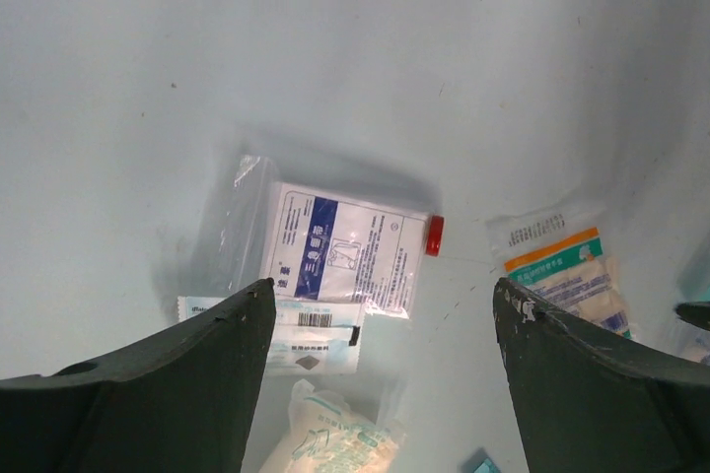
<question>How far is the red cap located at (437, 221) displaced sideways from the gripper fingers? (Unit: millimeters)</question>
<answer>33mm right.</answer>
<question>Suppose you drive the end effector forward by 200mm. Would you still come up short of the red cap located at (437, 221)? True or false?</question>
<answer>False.</answer>
